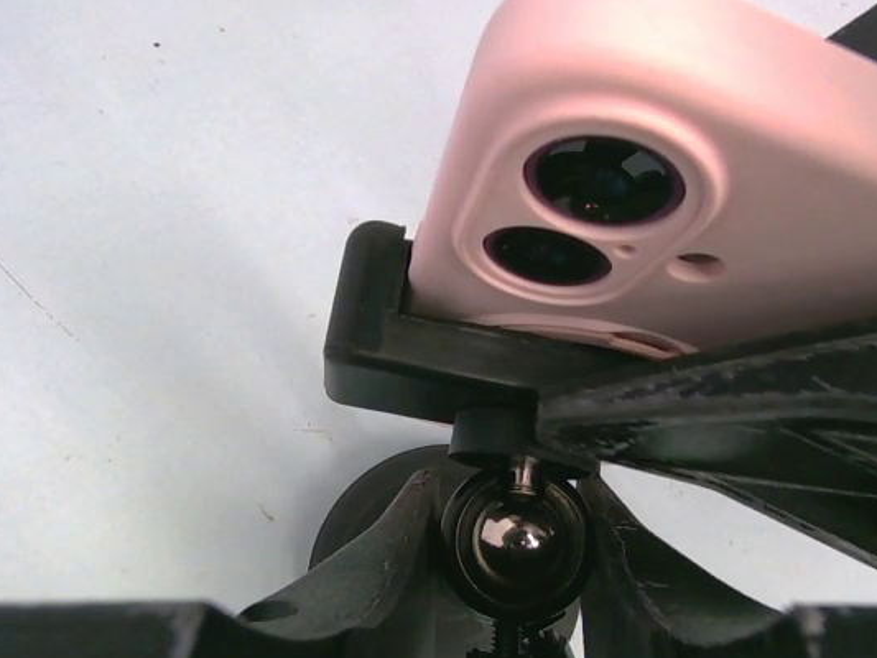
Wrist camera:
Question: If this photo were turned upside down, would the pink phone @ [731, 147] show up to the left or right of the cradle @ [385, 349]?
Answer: left

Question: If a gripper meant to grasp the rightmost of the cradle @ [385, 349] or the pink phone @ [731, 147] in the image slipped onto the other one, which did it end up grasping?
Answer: the cradle

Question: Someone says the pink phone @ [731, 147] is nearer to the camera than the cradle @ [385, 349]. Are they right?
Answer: yes

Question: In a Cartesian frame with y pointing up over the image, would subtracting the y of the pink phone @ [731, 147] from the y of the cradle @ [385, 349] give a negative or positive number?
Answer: negative

